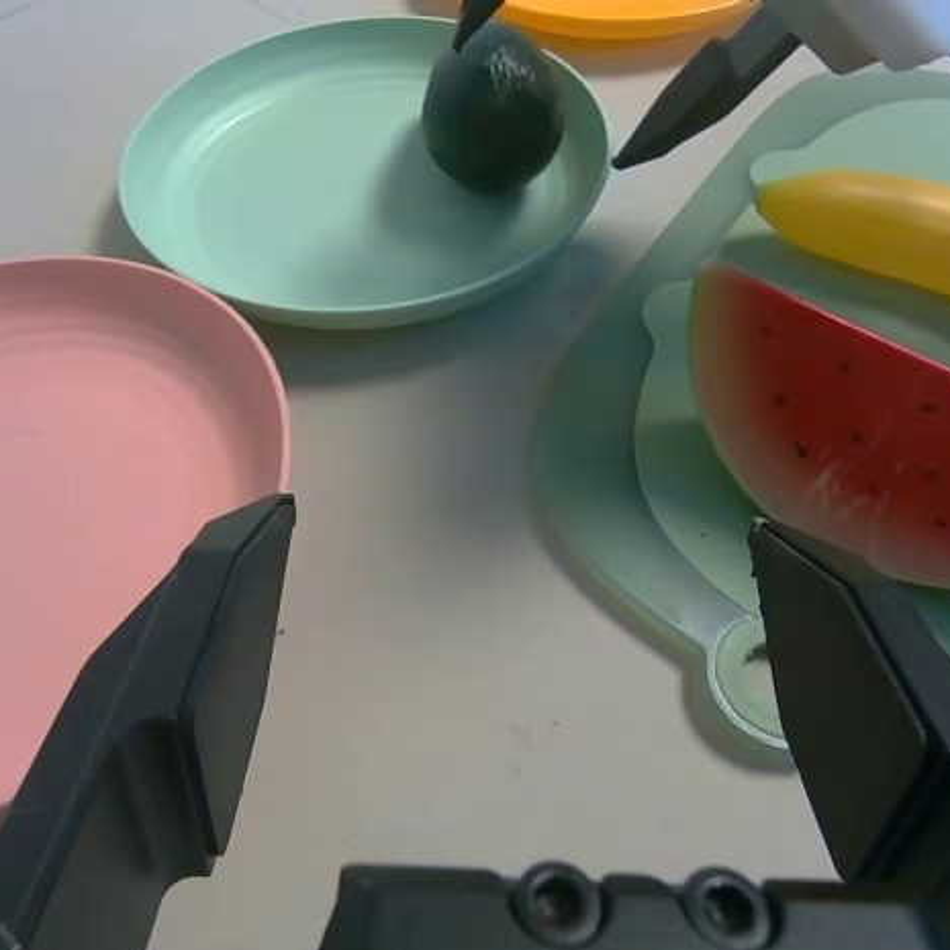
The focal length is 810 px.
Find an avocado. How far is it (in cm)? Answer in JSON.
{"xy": [493, 115], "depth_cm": 31.9}
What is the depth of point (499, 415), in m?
0.279
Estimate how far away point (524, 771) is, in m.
0.211
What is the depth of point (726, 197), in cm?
33.8
